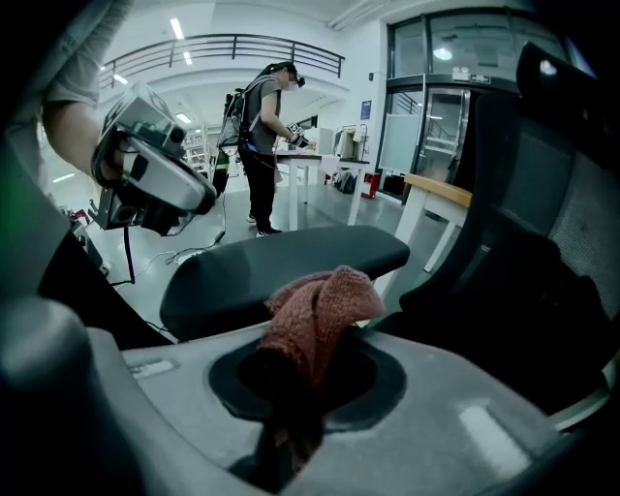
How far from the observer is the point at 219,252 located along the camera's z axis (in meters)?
0.126

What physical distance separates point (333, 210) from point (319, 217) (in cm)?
34.7

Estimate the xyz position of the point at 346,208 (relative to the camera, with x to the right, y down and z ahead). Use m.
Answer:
(0.554, -0.649, 2.188)

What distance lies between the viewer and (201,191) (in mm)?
90

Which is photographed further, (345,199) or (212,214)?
(345,199)

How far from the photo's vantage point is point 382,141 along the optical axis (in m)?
2.552

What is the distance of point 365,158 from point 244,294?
3.502 m

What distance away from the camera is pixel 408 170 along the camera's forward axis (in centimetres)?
233.7

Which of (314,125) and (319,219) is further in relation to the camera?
(314,125)

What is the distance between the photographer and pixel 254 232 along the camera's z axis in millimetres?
1488

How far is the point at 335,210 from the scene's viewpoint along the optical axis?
208.9cm

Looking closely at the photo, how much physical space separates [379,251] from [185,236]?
1.964 meters

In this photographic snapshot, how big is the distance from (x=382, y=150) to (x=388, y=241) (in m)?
3.619

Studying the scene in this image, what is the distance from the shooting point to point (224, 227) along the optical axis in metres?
1.570

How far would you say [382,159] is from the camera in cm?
273.1

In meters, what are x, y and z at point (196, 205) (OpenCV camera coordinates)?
(-0.086, -0.034, 0.092)

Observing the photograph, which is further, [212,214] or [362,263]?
[212,214]

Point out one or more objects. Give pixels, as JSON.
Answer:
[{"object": "reddish-brown cloth", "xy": [319, 308]}]
